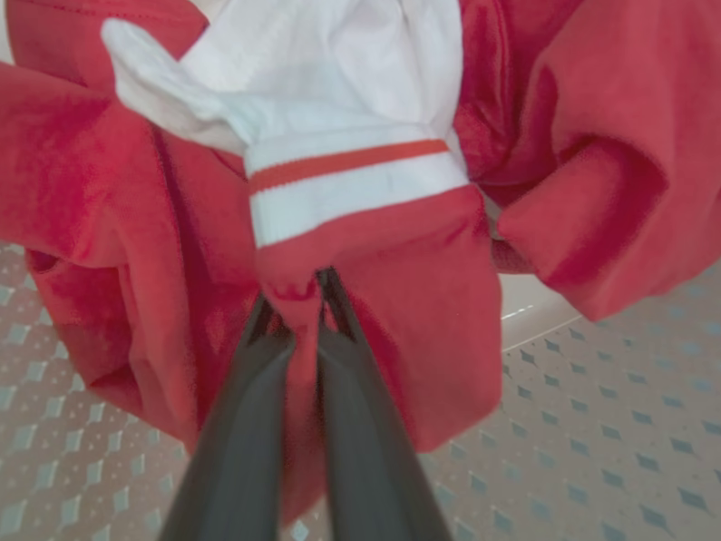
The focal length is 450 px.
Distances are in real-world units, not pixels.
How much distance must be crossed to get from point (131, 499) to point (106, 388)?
0.037 meters

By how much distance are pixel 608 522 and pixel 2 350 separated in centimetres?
18.0

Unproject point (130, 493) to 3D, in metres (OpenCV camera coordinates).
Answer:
(-0.075, 0.073, 0.140)

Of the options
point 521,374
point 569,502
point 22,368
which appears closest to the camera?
point 22,368

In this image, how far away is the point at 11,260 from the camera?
0.412ft

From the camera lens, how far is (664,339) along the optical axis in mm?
182

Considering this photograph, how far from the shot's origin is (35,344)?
12.7cm

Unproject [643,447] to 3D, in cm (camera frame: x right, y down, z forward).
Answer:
(9.0, 5.6, 15.0)

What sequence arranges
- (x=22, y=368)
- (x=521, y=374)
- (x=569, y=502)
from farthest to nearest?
(x=521, y=374)
(x=569, y=502)
(x=22, y=368)

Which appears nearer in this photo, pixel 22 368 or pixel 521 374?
pixel 22 368

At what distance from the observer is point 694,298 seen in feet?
0.618

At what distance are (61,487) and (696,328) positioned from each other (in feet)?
0.733

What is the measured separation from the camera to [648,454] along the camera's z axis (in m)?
0.148

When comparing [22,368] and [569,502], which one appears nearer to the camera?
[22,368]

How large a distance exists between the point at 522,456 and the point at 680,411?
2.07 inches

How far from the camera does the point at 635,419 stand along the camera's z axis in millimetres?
160

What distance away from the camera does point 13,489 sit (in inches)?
4.11

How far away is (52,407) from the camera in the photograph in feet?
0.412

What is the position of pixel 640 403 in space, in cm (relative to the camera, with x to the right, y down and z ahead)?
(9.8, 4.6, 16.5)

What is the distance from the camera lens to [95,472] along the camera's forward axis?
0.132 meters

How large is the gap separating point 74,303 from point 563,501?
16.8cm
